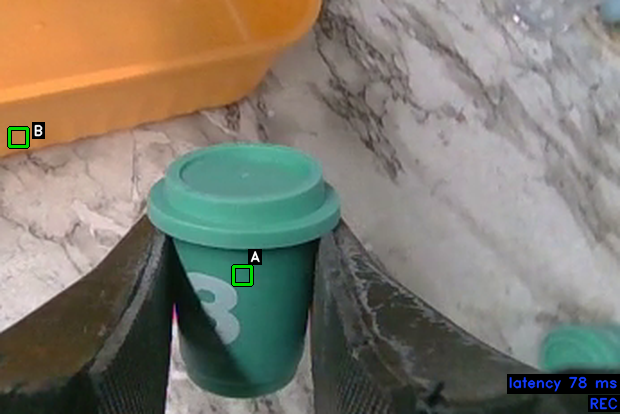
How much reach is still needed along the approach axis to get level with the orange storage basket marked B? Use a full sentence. The fingertips would draw even with the orange storage basket marked B after a forward move of 111 millimeters.
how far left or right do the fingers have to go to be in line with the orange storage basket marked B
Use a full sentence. Lining my fingers up with the orange storage basket marked B takes a sideways move of 93 millimeters to the left.
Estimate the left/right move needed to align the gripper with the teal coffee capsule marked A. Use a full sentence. To be in line with the teal coffee capsule marked A, the fingertips should slide 4 millimeters to the right.
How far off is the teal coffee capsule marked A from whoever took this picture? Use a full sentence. In this image, the depth of the teal coffee capsule marked A is roughly 122 millimeters.
